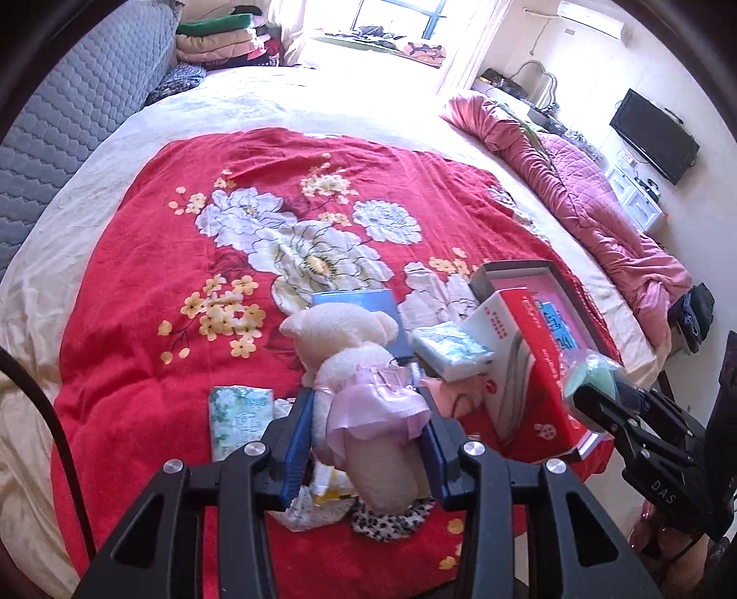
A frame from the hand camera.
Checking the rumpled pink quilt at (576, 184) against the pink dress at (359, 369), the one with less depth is the pink dress.
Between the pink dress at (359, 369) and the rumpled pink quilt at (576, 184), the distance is 1081 millimetres.
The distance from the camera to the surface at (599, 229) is 624 millimetres.
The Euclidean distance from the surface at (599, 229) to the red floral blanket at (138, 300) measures 1085 millimetres.
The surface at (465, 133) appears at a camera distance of 904 millimetres.
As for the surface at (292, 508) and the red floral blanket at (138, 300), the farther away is the red floral blanket at (138, 300).
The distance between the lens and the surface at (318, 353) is 122 millimetres.
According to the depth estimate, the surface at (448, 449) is 75 millimetres from the camera.
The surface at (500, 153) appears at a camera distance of 848 millimetres.
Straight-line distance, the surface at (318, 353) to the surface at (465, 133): 1179 millimetres.
